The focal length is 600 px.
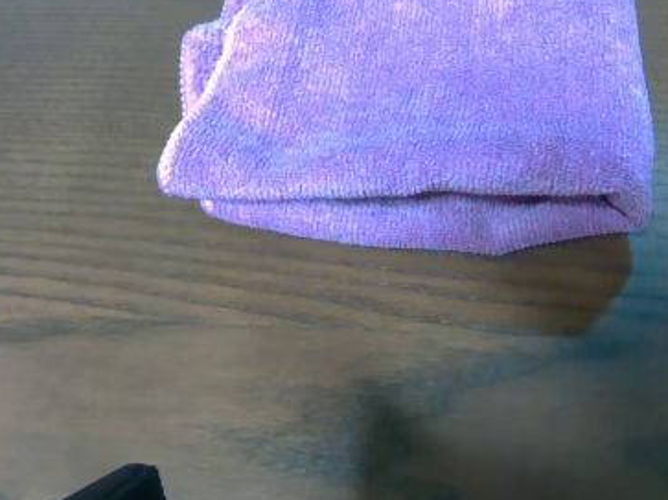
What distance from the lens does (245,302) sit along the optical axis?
208 millimetres

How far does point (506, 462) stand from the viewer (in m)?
0.161

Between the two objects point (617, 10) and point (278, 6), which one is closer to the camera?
point (617, 10)

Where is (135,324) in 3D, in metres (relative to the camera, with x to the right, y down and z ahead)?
(-0.066, 0.026, 0.214)

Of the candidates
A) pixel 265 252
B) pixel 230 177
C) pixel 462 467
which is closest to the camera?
pixel 462 467

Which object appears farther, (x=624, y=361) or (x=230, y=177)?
(x=230, y=177)

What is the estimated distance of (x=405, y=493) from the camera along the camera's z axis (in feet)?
0.541

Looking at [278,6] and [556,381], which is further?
[278,6]

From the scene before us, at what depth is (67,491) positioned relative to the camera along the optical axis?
192 millimetres

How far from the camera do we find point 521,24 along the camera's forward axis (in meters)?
0.186

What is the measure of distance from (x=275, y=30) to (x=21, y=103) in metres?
0.133

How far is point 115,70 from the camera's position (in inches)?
10.97

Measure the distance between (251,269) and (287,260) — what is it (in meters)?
0.013

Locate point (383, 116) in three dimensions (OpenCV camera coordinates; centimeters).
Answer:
(1.6, -4.1, 18.6)

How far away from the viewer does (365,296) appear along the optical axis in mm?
197

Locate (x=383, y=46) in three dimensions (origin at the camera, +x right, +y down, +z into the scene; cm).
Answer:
(1.7, -6.7, 20.0)

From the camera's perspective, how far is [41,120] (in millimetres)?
274

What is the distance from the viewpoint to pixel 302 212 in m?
0.194

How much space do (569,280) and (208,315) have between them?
0.120 m

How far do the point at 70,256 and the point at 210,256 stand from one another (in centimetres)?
5.4

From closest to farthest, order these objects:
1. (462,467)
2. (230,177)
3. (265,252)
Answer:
(462,467) < (230,177) < (265,252)

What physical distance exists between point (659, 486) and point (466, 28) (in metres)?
0.150

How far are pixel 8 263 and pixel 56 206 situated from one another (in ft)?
0.088
